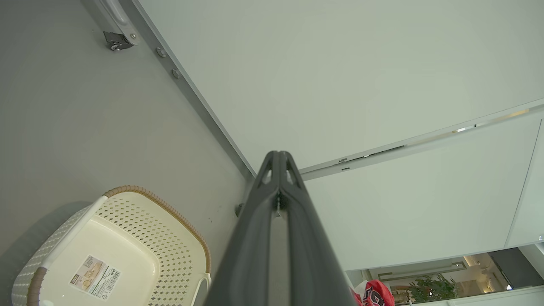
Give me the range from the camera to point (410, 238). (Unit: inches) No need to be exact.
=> 46 in, roughly.
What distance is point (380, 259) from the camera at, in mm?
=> It's roughly 1322 mm from the lens.
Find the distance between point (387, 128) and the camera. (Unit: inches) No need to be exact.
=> Around 31 in.
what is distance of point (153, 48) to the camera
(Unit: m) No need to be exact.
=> Depth: 0.73 m.
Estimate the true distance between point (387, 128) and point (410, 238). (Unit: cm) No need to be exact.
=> Roughly 79 cm in a straight line.
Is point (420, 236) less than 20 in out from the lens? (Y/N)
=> N
